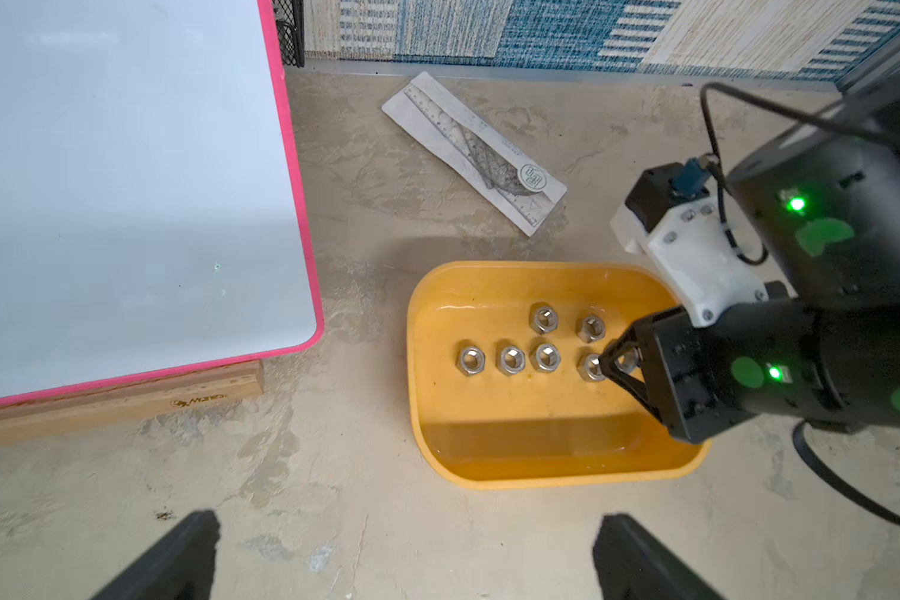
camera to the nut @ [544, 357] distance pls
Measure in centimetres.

About 37.7 cm.

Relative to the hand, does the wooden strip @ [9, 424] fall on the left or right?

Left.

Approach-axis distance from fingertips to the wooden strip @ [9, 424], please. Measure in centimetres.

About 13.4 cm.

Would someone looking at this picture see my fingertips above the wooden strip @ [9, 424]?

No.

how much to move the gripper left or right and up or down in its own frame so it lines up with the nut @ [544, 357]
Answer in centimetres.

Right by 12.1 cm, then down by 12.1 cm.

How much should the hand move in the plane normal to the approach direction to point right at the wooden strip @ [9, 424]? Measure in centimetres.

Left by 26.1 cm, then down by 9.0 cm.

